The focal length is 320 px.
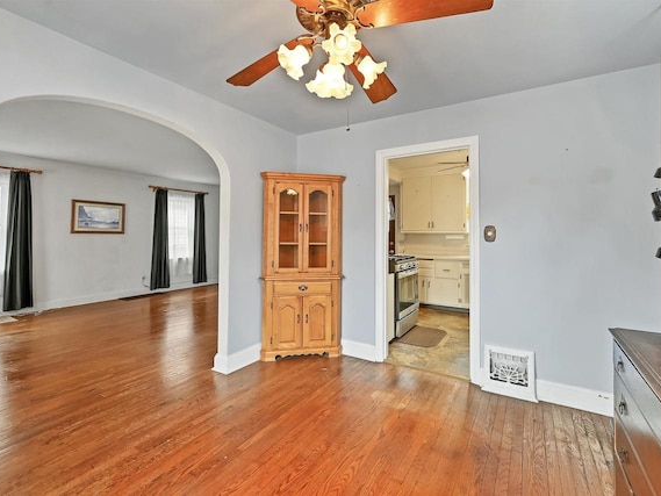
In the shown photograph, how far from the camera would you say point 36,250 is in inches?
216

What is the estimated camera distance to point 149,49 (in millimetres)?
2133

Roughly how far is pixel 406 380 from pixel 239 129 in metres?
2.84

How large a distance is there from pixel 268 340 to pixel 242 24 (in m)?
2.69

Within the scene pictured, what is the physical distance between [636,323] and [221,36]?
11.1ft

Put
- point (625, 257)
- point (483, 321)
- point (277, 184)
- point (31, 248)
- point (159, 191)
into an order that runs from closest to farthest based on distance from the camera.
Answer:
point (625, 257), point (483, 321), point (277, 184), point (31, 248), point (159, 191)

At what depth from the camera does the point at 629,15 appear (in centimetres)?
171

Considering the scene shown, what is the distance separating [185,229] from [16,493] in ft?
21.5

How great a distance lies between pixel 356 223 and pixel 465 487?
7.85 feet

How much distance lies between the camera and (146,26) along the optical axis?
6.25 ft

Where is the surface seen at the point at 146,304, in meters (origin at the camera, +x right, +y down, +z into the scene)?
(-3.40, 1.06, 6.00)

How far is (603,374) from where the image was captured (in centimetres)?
233

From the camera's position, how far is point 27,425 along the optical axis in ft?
7.13

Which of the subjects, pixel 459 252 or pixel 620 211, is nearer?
pixel 620 211

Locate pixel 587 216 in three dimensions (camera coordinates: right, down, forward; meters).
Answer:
(1.94, -0.24, 2.39)

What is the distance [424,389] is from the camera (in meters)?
2.69

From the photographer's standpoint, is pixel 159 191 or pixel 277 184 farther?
pixel 159 191

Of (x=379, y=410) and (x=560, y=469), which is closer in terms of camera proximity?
(x=560, y=469)

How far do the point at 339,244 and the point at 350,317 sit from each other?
81cm

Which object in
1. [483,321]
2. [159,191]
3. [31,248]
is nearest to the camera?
[483,321]

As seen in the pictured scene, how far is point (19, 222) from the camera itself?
5162 millimetres

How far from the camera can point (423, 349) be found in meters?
3.64

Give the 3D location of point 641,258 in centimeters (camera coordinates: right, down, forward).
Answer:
(220, 7, 222)
